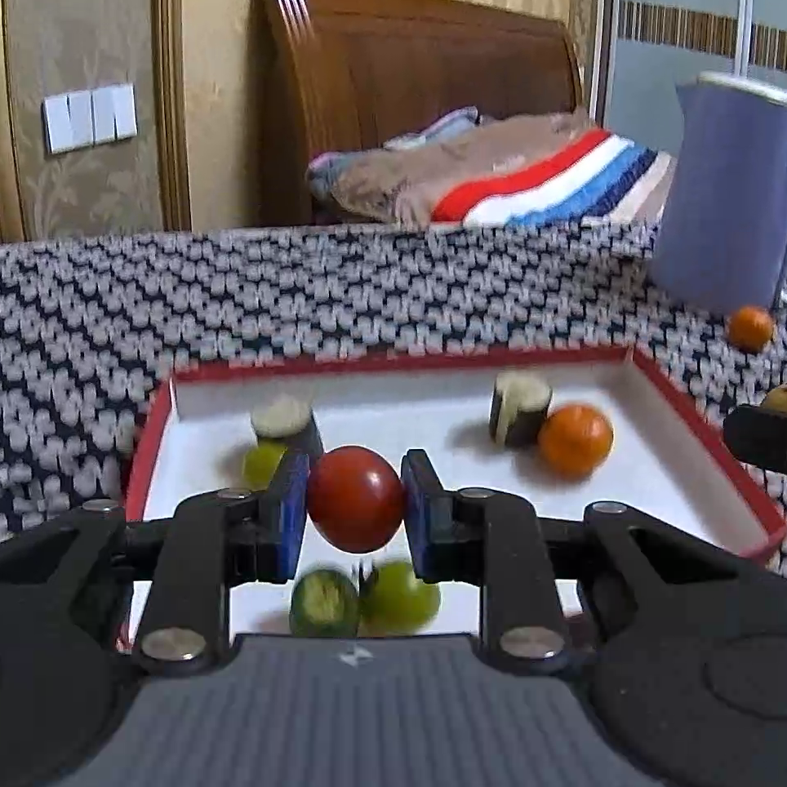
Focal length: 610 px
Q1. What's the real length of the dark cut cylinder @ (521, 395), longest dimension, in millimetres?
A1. 46 mm

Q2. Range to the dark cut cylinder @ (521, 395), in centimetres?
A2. 34.5 cm

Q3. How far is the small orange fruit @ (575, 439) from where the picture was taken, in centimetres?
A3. 32.1 cm

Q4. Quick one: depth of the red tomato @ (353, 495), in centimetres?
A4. 13.2 cm

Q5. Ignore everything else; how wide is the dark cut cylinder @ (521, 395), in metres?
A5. 0.032 m

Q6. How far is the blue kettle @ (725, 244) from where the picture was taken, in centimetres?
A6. 52.2 cm

